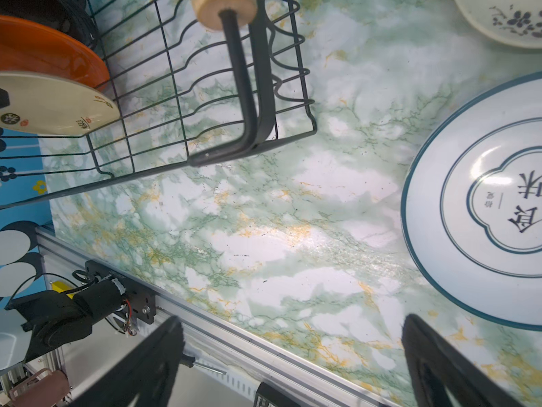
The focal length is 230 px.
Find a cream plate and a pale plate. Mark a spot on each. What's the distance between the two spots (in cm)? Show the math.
Cream plate: at (522, 23), depth ≈ 17.3 cm
Pale plate: at (500, 195), depth ≈ 18.1 cm
Difference across the image ≈ 12.5 cm
Depth difference = 18.1 - 17.3 = 0.8 cm
Total distance = √(difference across the image² + depth difference²) = √(12.5² + 0.8²) = 12.5 cm
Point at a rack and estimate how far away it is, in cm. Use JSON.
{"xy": [134, 149], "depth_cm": 37.4}
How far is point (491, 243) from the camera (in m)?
0.19
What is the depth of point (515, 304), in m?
0.19
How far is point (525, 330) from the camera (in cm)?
21.8
